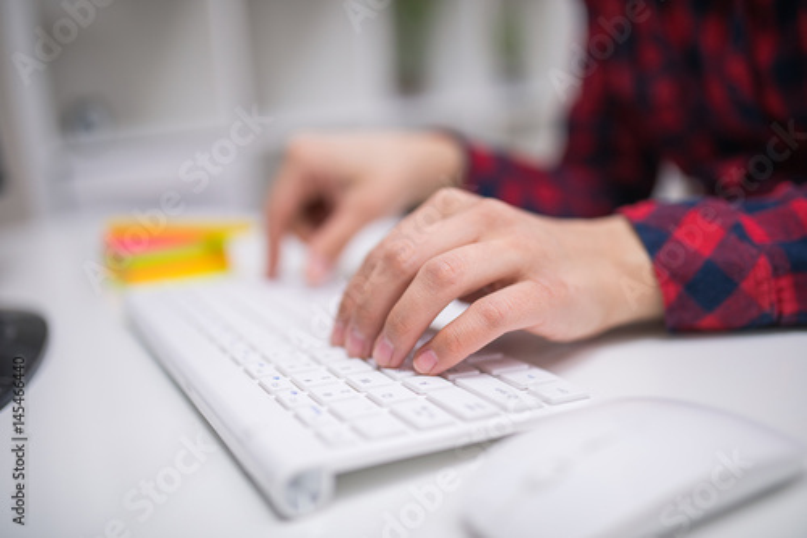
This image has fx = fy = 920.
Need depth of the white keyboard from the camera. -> The scene depth at the white keyboard is 414 mm.
